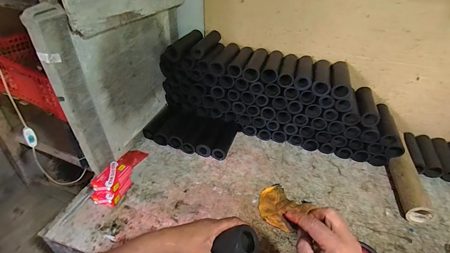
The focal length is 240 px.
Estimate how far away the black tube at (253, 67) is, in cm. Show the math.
Edges: (261, 48), (248, 82)
Real size ≈ 13.0 cm
Size in the image = sqrt((261 - 248)^2 + (82 - 48)^2) = 36 px
Distance = focal length * real size / size in the image = 240 * 13.0 / 36 = 86.7 cm
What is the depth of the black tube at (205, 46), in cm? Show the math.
Edges: (192, 56), (219, 32)
Real size ≈ 13.3 cm
Size in the image = sqrt((219 - 192)^2 + (56 - 32)^2) = 36 px
Distance = focal length * real size / size in the image = 240 * 13.3 / 36 = 88.7 cm
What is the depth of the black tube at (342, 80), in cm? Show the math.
Edges: (341, 61), (341, 99)
Real size ≈ 12.9 cm
Size in the image = 99 - 61 = 38 px
Distance = focal length * real size / size in the image = 240 * 12.9 / 38 = 81.5 cm
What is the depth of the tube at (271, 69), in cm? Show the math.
Edges: (276, 50), (267, 83)
Real size ≈ 12.4 cm
Size in the image = sqrt((276 - 267)^2 + (83 - 50)^2) = 34 px
Distance = focal length * real size / size in the image = 240 * 12.4 / 34 = 87.5 cm
